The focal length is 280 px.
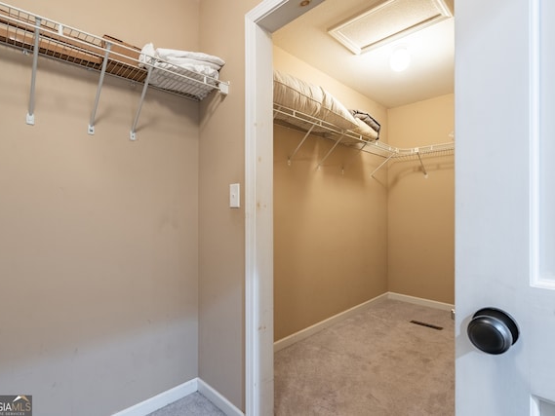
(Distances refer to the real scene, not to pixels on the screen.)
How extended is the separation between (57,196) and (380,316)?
116 inches

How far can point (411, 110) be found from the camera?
3397 millimetres

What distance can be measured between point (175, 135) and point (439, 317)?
3.04 metres

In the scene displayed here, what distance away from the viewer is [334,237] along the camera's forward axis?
9.06 ft

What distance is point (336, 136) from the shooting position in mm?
2649

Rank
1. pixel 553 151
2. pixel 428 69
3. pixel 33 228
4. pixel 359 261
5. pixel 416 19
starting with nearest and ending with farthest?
1. pixel 553 151
2. pixel 33 228
3. pixel 416 19
4. pixel 428 69
5. pixel 359 261

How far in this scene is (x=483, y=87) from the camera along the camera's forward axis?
1.58 feet

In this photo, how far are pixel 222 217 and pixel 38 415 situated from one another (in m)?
1.15

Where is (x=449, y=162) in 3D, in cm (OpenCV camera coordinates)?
(191, -51, 303)

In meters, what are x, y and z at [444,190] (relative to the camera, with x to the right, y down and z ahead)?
(1.88, -0.20, 3.08)

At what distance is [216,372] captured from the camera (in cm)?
155

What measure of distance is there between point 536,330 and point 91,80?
5.87ft

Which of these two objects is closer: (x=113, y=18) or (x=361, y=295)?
(x=113, y=18)

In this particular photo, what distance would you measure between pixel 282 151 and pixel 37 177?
5.15ft

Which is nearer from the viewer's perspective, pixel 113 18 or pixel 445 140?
pixel 113 18

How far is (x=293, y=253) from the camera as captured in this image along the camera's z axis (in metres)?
2.36

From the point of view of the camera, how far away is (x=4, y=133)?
3.75 ft

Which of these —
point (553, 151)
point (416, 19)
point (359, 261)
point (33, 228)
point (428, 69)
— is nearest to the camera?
point (553, 151)

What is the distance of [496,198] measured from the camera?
0.47 meters

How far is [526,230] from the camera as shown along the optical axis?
1.45 feet

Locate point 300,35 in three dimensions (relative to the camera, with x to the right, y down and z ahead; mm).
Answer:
(181, -1319, 2107)

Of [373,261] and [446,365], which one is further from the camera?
[373,261]

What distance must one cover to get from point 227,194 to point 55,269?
84 cm
